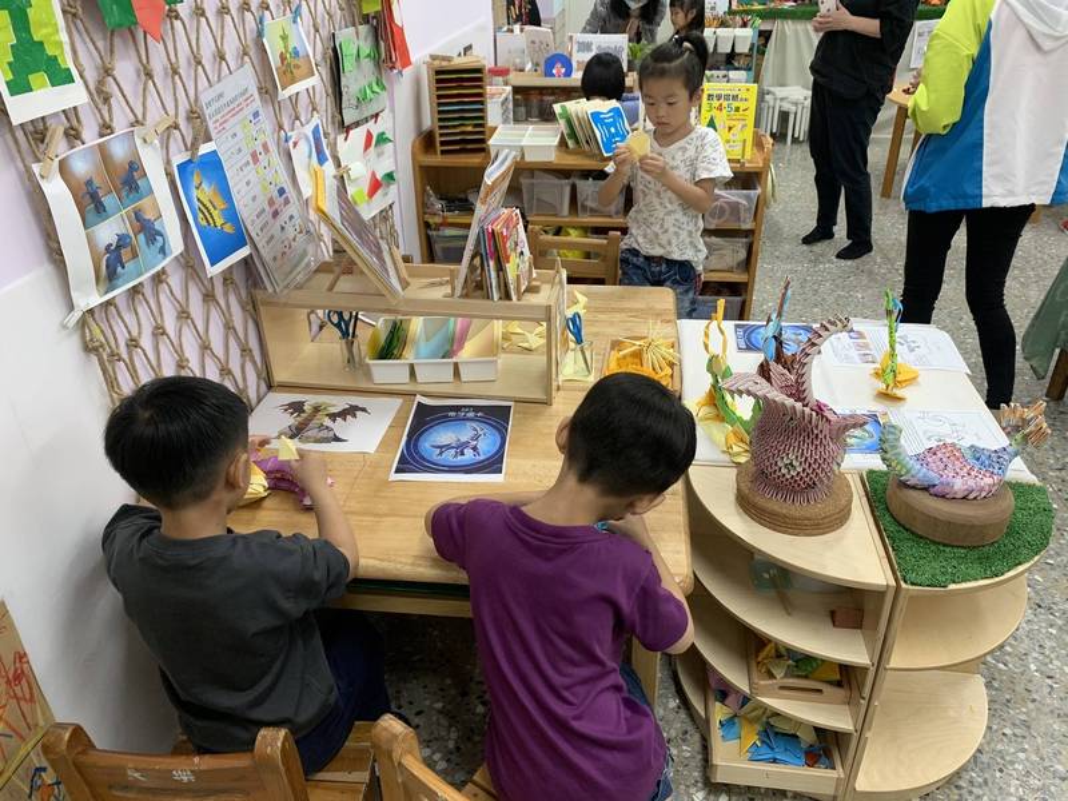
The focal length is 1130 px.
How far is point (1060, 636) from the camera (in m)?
2.279
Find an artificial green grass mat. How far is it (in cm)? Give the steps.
Pixel: (965, 560)
Edge pixels: (891, 545), (1051, 534)
Size in the image = √((1051 - 891)² + (545 - 534)²) = 160 px
Real size ≈ 24.5 cm
Depth = focal length × real size / size in the image = 1130 × 24.5 / 160 = 173.0 cm
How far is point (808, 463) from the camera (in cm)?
174.0
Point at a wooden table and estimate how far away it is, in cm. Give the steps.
Pixel: (530, 466)
Edge pixels: (242, 530), (670, 330)
Size in the image = √((670 - 242)² + (530 - 330)²) = 472 px
Real size ≈ 72.8 cm
Depth = focal length × real size / size in the image = 1130 × 72.8 / 472 = 174.3 cm
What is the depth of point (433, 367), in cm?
203.0
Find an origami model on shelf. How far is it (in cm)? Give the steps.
Pixel: (796, 443)
Edge pixels: (785, 291), (798, 534)
Size in the image = √((798 - 785)² + (534 - 291)²) = 243 px
Real size ≈ 37.8 cm
Depth = focal length × real size / size in the image = 1130 × 37.8 / 243 = 175.8 cm
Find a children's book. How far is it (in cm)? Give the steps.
Pixel: (730, 115)
Edge pixels: (721, 83), (744, 158)
Size in the image = √((744 - 721)² + (158 - 83)²) = 78 px
Real size ≈ 21.8 cm
Depth = focal length × real size / size in the image = 1130 × 21.8 / 78 = 315.8 cm
